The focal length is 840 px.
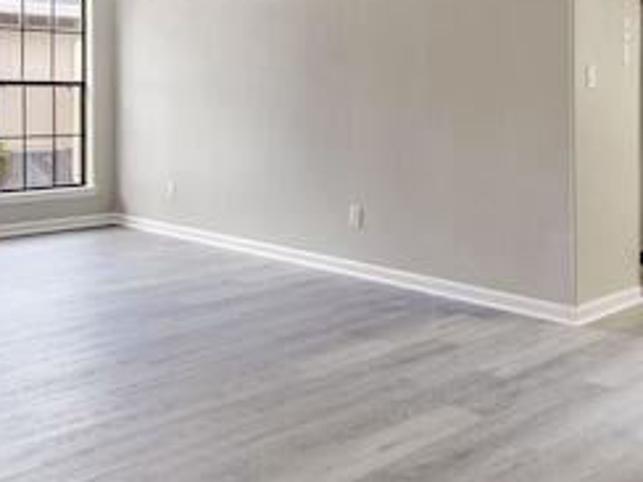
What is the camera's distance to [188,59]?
6560 millimetres

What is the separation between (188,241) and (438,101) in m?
2.65

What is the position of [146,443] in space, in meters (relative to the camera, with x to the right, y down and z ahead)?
(-0.60, 0.67, 2.95)

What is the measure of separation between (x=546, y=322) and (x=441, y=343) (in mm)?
677

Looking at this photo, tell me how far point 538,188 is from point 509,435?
1.75 meters

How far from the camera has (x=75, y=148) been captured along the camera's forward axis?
7.43 meters

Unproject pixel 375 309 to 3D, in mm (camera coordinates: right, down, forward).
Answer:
(290, 352, 4637)

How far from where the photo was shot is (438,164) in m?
4.87

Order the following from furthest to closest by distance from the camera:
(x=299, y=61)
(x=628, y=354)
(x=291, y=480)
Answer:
1. (x=299, y=61)
2. (x=628, y=354)
3. (x=291, y=480)

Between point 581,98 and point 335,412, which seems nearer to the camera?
point 335,412

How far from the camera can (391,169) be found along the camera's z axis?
514 cm

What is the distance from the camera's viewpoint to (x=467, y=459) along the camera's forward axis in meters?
2.83

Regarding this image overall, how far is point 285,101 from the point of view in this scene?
5.75m

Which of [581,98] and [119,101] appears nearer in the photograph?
[581,98]

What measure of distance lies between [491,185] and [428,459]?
7.02ft

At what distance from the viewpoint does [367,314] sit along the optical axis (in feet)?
14.9

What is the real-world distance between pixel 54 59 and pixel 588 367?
5.37 metres

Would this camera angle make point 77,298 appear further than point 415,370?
Yes

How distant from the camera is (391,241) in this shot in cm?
522

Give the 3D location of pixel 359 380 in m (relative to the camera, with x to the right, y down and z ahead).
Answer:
(0.15, 0.55, 3.55)

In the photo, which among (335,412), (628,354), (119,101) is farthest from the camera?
(119,101)

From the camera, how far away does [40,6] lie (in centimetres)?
703

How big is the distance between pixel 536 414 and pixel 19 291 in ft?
10.4
